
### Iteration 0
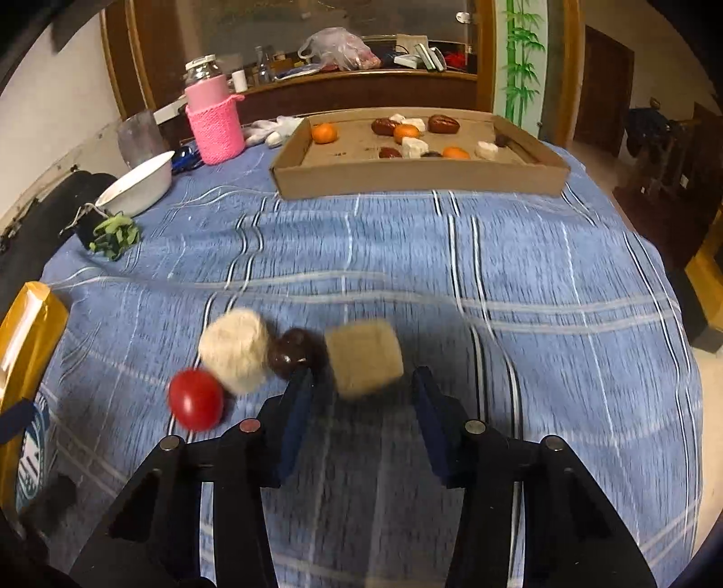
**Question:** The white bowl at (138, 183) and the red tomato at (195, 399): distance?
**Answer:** approximately 33.8 cm


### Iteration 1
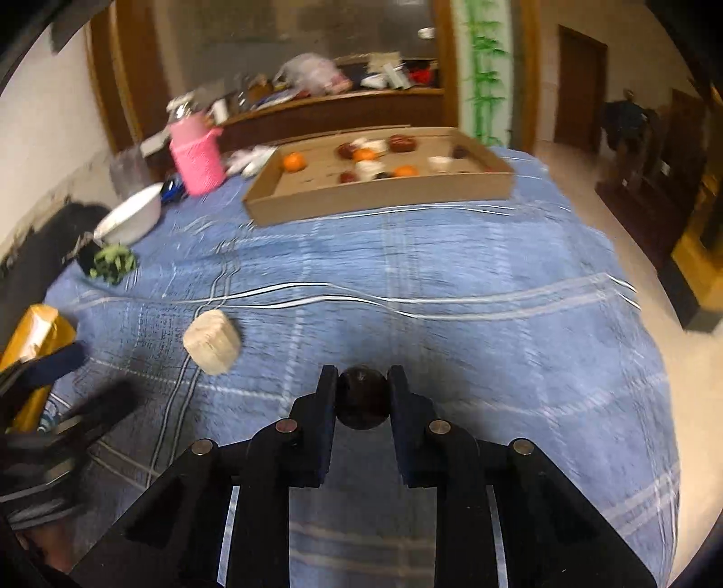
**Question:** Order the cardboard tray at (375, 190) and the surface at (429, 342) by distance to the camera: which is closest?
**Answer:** the surface at (429, 342)

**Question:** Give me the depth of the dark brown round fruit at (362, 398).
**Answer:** approximately 9.9 cm

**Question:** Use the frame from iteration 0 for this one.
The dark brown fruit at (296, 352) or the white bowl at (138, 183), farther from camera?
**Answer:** the white bowl

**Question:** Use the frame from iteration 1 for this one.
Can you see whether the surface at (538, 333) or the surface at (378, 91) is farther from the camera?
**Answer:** the surface at (378, 91)

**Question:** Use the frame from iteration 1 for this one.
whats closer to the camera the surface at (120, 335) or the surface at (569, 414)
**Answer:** the surface at (569, 414)

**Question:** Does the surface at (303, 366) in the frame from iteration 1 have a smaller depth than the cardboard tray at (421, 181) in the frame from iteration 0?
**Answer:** yes

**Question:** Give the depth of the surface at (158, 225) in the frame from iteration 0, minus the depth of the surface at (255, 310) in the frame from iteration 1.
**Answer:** 6.2 cm

